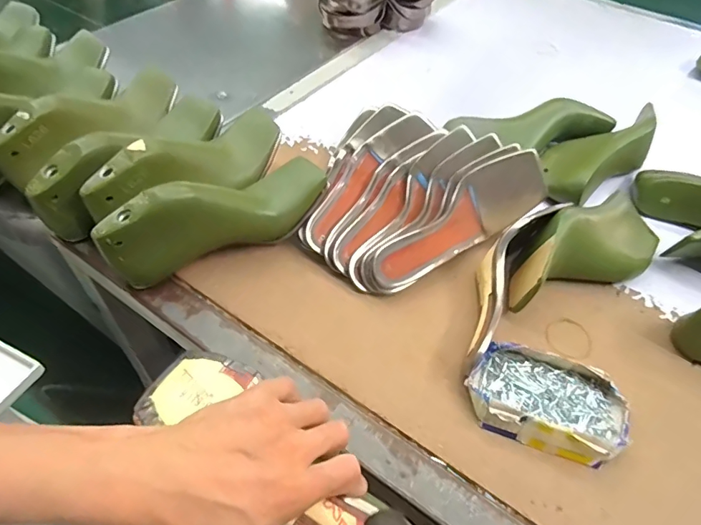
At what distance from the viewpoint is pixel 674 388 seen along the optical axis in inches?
17.16

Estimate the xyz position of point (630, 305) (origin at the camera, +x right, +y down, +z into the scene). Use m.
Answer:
(0.301, 0.047, 0.495)

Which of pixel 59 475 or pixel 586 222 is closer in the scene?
pixel 59 475

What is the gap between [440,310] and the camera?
470 mm

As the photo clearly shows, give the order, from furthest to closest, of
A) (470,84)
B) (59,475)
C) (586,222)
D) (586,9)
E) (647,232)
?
(586,9)
(470,84)
(647,232)
(586,222)
(59,475)

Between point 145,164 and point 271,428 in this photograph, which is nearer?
point 271,428

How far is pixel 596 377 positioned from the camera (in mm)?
410

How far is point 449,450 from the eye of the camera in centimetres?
38.1

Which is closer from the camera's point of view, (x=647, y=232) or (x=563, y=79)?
(x=647, y=232)

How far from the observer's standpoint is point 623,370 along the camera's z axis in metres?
0.444

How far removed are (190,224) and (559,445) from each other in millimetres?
373

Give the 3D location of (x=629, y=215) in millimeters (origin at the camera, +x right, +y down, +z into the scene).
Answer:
(325, -55, 536)

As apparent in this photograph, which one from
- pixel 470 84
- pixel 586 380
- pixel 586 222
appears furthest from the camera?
pixel 470 84

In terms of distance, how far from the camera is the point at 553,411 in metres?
0.397

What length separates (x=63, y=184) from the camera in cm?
44.1

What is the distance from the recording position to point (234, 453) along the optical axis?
0.817ft

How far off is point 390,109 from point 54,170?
0.381 metres

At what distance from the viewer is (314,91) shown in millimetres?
734

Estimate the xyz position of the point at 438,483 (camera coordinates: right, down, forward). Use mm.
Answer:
(69, 175, 362)

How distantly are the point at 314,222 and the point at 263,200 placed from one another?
0.061 m

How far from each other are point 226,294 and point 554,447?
0.333 m

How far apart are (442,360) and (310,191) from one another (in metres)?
0.218

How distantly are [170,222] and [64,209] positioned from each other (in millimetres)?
136
